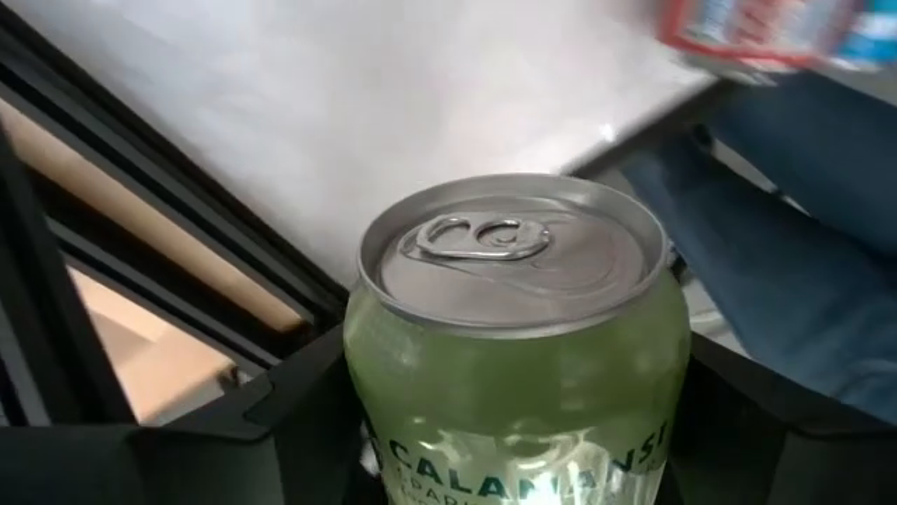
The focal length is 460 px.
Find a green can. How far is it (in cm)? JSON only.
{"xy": [517, 349], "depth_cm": 6.9}
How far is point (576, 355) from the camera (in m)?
0.069
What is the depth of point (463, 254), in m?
0.084
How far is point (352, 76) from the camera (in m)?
0.205
